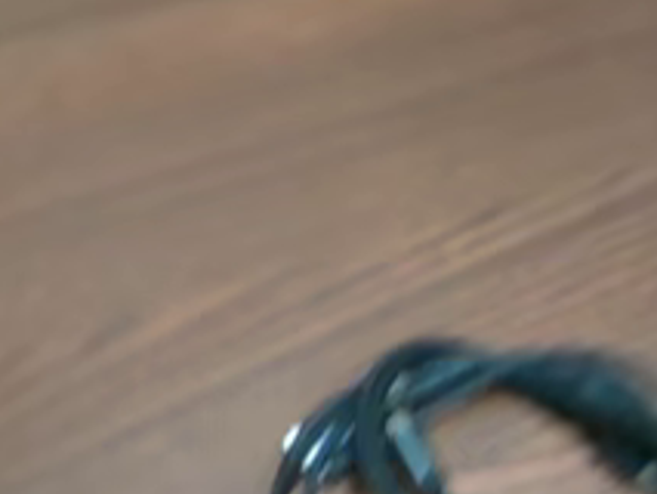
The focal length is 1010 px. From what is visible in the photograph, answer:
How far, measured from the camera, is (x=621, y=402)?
0.425 metres

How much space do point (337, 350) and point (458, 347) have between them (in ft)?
0.160

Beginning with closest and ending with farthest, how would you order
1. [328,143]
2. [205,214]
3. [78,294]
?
[78,294], [205,214], [328,143]

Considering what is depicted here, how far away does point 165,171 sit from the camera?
20.38 inches

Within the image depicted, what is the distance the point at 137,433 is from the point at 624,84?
33.8 centimetres

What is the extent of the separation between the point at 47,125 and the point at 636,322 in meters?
0.310

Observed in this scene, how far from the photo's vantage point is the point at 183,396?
1.366 ft

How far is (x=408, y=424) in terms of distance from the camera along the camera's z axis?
1.308 ft

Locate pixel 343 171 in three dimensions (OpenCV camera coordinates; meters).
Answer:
(0.005, -0.038, 0.523)

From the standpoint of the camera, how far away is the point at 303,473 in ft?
1.286

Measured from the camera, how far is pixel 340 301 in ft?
1.507

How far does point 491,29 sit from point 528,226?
169 millimetres

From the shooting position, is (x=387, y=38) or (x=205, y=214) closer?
(x=205, y=214)

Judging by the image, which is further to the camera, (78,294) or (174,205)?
(174,205)

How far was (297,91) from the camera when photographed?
0.573 m

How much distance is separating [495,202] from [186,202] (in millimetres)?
149

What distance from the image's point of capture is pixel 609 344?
1.478 feet

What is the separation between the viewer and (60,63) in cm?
58.8

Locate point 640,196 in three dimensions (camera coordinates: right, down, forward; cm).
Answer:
(14.3, -2.5, 51.9)

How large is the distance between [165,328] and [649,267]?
0.711 ft

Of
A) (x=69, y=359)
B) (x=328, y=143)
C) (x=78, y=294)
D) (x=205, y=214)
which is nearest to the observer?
(x=69, y=359)

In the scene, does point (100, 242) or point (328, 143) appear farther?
point (328, 143)

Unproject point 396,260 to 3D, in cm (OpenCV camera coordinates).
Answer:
(2.8, 0.6, 47.9)
